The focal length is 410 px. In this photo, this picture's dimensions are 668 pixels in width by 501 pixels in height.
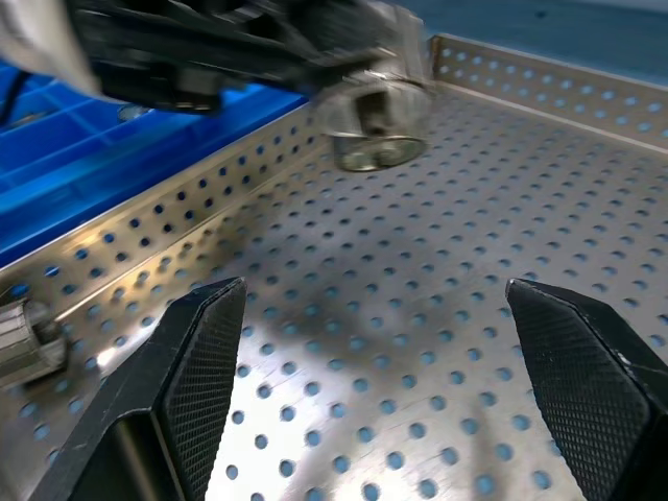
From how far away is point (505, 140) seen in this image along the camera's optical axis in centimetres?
30.0

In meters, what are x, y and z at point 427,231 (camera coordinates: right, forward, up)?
(0.055, 0.243, 0.015)

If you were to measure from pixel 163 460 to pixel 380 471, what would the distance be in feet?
0.392

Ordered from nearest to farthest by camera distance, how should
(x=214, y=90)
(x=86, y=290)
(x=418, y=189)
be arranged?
(x=214, y=90) < (x=86, y=290) < (x=418, y=189)

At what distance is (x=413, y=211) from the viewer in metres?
0.255

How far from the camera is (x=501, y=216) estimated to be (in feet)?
0.809

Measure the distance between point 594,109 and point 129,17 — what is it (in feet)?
1.048

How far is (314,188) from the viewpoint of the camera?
10.86 inches

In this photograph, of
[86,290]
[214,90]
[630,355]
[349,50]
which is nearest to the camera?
[630,355]

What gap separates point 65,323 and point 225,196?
11.3 centimetres

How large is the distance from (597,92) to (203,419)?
0.343 meters

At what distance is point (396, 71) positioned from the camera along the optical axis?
0.318 feet

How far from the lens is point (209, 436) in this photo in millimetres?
75

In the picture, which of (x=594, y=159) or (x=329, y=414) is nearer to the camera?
(x=329, y=414)

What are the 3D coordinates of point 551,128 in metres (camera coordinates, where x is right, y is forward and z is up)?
(0.163, 0.309, 0.096)

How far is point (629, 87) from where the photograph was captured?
0.282 metres

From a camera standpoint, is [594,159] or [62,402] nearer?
[62,402]

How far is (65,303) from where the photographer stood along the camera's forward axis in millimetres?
212

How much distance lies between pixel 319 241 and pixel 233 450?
0.394 ft

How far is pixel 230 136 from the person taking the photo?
0.253m

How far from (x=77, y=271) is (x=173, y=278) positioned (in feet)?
0.154

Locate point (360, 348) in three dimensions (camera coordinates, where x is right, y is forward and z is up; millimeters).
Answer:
(13, 195, -43)

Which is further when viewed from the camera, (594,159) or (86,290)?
(594,159)
